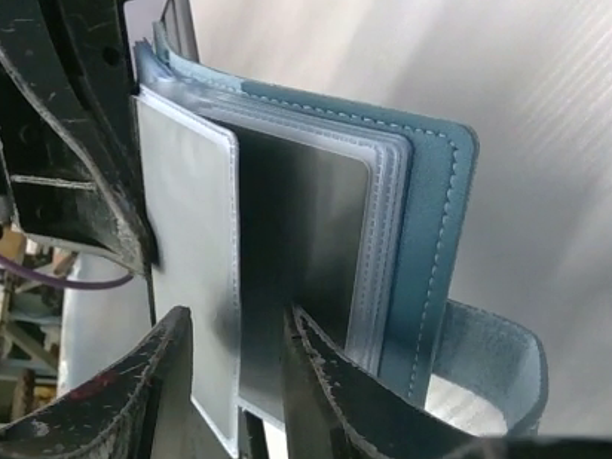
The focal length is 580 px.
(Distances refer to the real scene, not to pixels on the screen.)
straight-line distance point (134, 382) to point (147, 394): 0.4 cm
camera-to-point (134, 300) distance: 54.6 cm
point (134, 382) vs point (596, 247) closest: Point (134, 382)
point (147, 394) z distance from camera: 8.8 cm
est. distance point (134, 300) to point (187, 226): 42.7 cm
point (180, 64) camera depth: 15.8 cm
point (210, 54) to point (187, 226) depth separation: 34.6 cm
